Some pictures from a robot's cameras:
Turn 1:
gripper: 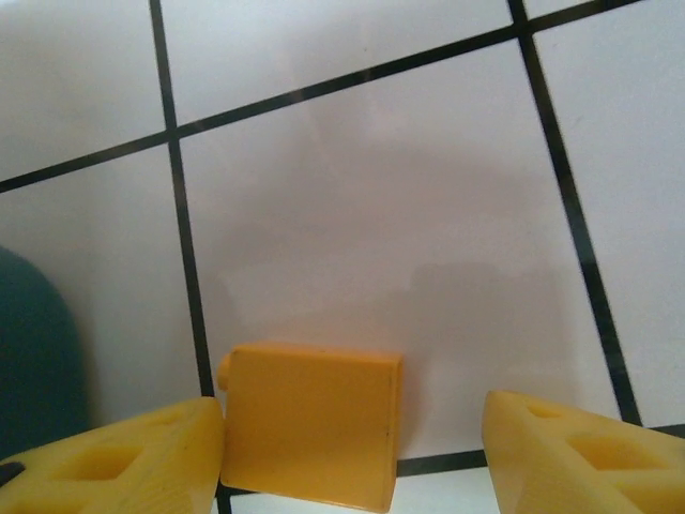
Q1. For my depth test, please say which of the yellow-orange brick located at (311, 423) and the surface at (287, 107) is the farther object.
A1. the surface at (287, 107)

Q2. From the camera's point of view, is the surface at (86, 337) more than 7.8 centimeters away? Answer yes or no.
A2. yes

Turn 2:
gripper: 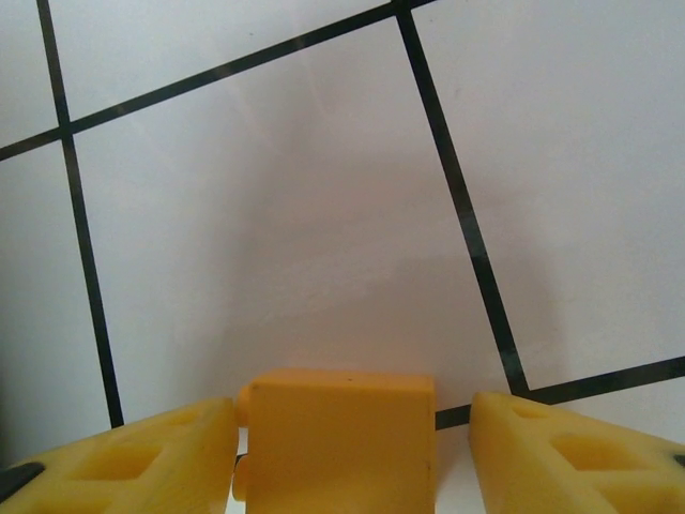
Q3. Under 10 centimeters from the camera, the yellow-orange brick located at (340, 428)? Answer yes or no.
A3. yes

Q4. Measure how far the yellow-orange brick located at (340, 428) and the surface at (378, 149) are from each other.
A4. around 6.4 centimeters

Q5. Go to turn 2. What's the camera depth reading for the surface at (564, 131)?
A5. around 9.6 centimeters

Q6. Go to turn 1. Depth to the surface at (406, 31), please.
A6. around 11.1 centimeters

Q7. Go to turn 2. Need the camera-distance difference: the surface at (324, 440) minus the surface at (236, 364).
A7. around -2.6 centimeters

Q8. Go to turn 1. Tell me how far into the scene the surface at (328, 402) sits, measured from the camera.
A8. around 9.3 centimeters

